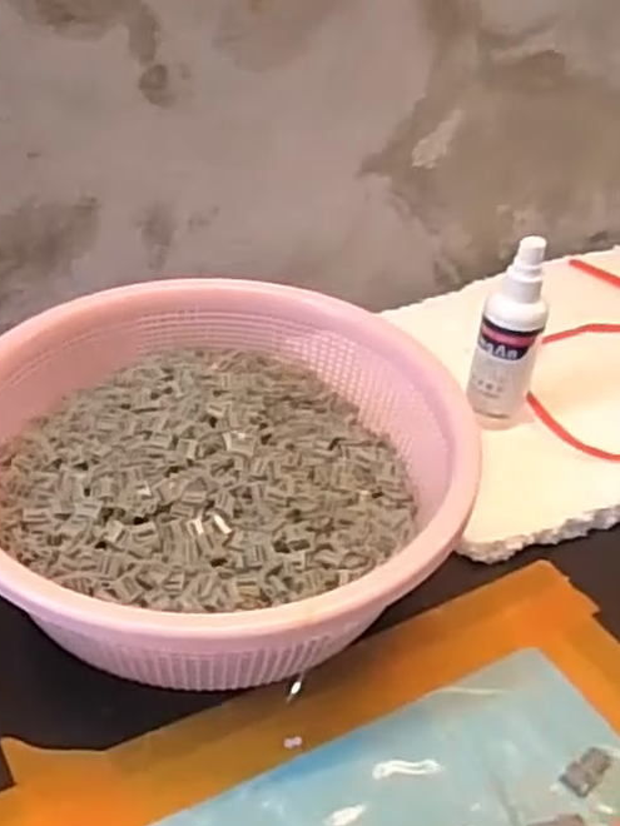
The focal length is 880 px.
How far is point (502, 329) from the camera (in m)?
0.534
